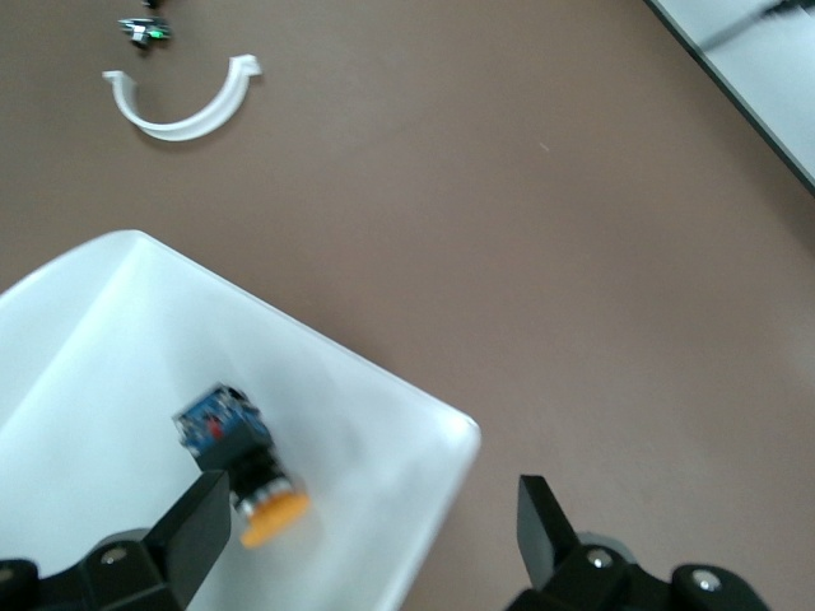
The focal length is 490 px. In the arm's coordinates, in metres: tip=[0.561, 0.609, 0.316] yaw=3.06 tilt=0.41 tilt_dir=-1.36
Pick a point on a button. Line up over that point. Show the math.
Button: pixel (236, 456)
Going straight down, the gripper lands at: (416, 469)
Offset right in the picture ≈ -0.092 m
Offset up in the picture ≈ 0.009 m
Picture right, in the arm's axes = (cos(yaw), sin(yaw)) = (cos(3.06), sin(3.06)) = (-0.997, 0.082)
Picture up, in the arm's axes = (-sin(yaw), cos(yaw)) = (-0.082, -0.997)
Move = offset right × picture right + offset up × picture up = -0.092 × (-0.997, 0.082) + 0.009 × (-0.082, -0.997) = (0.091, -0.017) m
Goal = tip + move = (0.561, 0.609) + (0.091, -0.017) = (0.652, 0.592) m
Length of the move = √(0.091² + (-0.017)²) = 0.093 m
Lined up before the move (within 0.02 m)? 0.093 ≥ 0.02, so no
